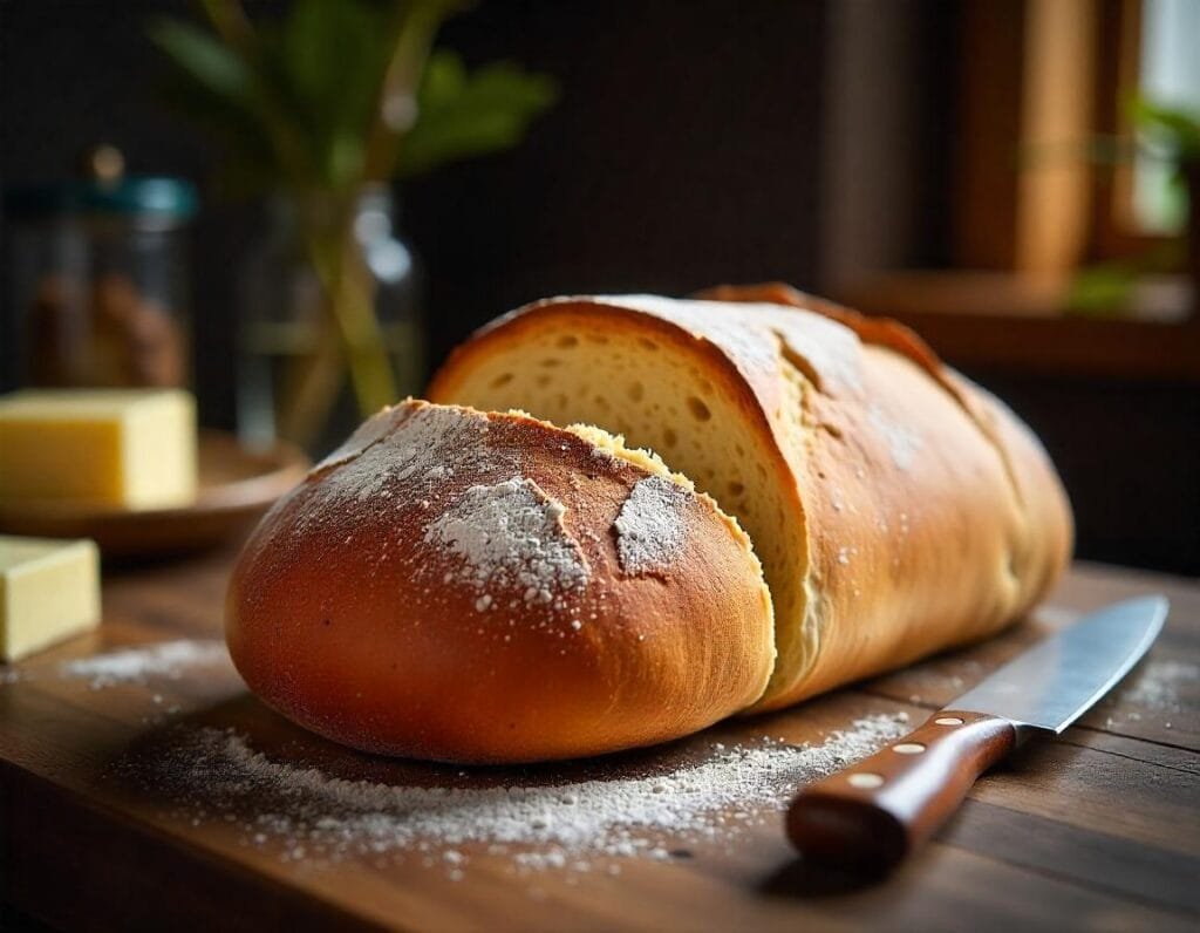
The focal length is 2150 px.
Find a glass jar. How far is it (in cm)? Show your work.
Location: (305, 322)
Opposite edges: (268, 444), (372, 185)
Apparent size = sqrt((372 - 268)**2 + (444 - 185)**2) = 279 px
True size ~ 14.7 cm
Depth = focal length * true size / apparent size = 2150 * 14.7 / 279 = 113.3 cm
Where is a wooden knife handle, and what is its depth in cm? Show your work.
Location: (898, 791)
Opposite edges: (799, 849), (1010, 724)
Apparent size = sqrt((1010 - 799)**2 + (849 - 724)**2) = 245 px
True size ~ 5.9 cm
Depth = focal length * true size / apparent size = 2150 * 5.9 / 245 = 51.8 cm
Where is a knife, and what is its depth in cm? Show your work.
Location: (967, 740)
Opposite edges: (805, 855), (1165, 603)
Apparent size = sqrt((1165 - 805)**2 + (855 - 603)**2) = 439 px
True size ~ 11.4 cm
Depth = focal length * true size / apparent size = 2150 * 11.4 / 439 = 55.8 cm
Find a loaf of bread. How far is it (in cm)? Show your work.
Location: (629, 543)
Opposite edges: (227, 615), (1043, 453)
Apparent size = sqrt((1043 - 227)**2 + (615 - 453)**2) = 832 px
True size ~ 23.2 cm
Depth = focal length * true size / apparent size = 2150 * 23.2 / 832 = 60.0 cm
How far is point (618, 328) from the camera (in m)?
0.637
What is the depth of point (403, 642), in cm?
55.7
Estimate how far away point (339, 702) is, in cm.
56.9
